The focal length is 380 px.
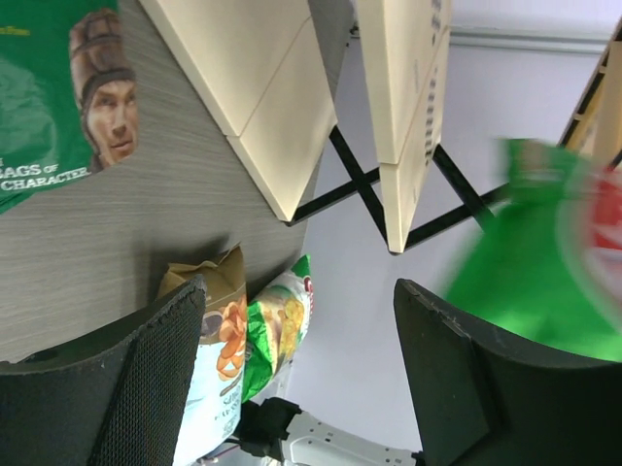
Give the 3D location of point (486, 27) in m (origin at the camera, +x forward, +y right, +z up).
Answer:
(0.721, 0.333, 0.397)

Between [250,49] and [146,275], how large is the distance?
29.5cm

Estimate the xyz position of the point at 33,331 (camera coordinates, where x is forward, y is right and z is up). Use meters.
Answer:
(0.331, -0.244, -0.085)

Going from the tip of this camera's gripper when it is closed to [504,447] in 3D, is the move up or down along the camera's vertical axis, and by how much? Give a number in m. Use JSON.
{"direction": "down", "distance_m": 0.022}

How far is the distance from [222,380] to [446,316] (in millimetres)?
413

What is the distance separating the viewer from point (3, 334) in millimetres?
308

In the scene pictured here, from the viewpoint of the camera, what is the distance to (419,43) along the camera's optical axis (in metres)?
0.379

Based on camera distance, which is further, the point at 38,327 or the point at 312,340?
the point at 312,340

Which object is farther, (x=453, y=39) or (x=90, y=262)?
(x=453, y=39)

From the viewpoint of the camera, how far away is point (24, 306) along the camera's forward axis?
0.318 metres

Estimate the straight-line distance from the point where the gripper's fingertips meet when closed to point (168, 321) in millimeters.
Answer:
57

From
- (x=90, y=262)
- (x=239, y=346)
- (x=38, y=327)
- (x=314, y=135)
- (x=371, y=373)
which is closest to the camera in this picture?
(x=38, y=327)

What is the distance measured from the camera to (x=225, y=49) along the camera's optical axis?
421mm

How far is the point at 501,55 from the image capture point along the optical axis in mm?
744

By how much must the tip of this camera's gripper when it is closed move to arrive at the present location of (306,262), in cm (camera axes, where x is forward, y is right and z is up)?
(64.0, -0.8, -3.9)

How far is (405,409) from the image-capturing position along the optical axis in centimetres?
81.3

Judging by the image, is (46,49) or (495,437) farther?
(46,49)

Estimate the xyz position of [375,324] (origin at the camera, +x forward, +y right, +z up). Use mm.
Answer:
(838, 140, -197)

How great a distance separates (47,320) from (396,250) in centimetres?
46.6

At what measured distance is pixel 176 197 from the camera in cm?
44.9

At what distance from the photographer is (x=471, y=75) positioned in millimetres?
763

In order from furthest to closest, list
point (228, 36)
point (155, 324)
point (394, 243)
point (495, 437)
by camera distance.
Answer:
1. point (394, 243)
2. point (228, 36)
3. point (155, 324)
4. point (495, 437)

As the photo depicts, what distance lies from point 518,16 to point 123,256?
2.467ft

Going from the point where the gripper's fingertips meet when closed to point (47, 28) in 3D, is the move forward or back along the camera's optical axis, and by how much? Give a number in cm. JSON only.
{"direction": "forward", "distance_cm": 5.5}

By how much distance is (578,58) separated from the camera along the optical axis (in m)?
0.698

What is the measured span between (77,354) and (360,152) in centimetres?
77.3

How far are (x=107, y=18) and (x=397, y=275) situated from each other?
2.290 ft
